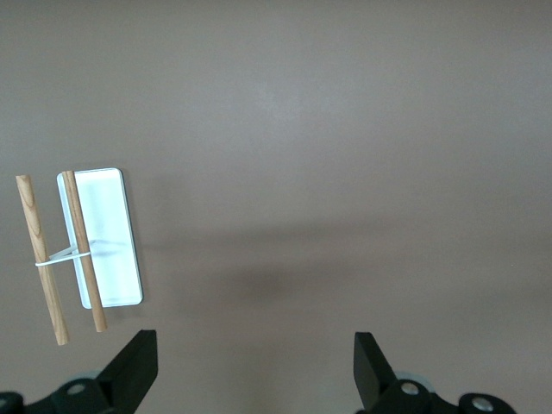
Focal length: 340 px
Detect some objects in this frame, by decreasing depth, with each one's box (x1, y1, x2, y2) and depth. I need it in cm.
white rectangular plate: [57, 168, 142, 309]; 55.9 cm
white rubber band: [35, 247, 91, 267]; 48.2 cm
wooden stick: [62, 171, 107, 332]; 46.3 cm
wooden stick: [16, 175, 69, 345]; 42.8 cm

